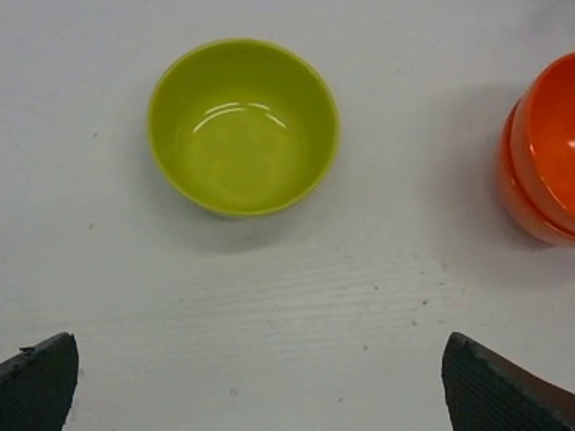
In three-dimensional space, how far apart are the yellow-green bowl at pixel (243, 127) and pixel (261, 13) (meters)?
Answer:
0.097 meters
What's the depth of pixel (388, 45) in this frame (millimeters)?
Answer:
446 millimeters
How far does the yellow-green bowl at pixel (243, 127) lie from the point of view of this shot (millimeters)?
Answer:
401 millimeters
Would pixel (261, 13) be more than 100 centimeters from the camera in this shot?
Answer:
no
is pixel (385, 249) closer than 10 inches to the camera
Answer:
no
